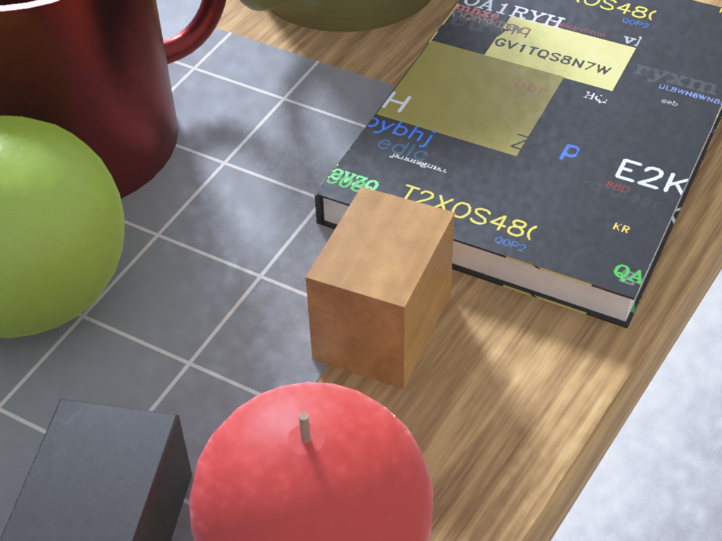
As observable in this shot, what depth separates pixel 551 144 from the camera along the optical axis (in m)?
0.46

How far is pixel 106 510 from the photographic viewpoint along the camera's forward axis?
328 millimetres

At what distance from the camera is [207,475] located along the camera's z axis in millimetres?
314

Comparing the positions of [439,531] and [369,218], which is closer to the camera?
[439,531]

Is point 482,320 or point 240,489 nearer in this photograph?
point 240,489

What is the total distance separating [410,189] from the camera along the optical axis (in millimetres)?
439

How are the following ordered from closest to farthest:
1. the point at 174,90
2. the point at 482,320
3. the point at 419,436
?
1. the point at 419,436
2. the point at 482,320
3. the point at 174,90

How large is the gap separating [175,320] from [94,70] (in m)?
0.09

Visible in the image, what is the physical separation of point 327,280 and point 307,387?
0.06 meters

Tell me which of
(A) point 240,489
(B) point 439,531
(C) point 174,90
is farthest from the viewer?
(C) point 174,90

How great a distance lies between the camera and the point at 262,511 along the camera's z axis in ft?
0.98

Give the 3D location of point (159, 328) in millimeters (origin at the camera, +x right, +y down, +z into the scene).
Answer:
(-70, 20, 416)

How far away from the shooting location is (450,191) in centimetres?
43.8

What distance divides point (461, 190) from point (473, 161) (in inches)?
0.66

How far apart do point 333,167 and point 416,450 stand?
0.573 ft

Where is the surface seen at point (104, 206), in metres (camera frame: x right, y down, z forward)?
(-0.084, -0.021, 0.389)

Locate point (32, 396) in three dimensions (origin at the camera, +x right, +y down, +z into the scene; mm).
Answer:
(-110, 42, 397)

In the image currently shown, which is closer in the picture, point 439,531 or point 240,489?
point 240,489

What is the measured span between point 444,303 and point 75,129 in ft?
0.48

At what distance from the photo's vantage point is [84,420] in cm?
34.9

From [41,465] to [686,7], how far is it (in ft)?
1.10

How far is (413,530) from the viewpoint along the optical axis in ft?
1.02

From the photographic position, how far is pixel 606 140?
45.5 cm
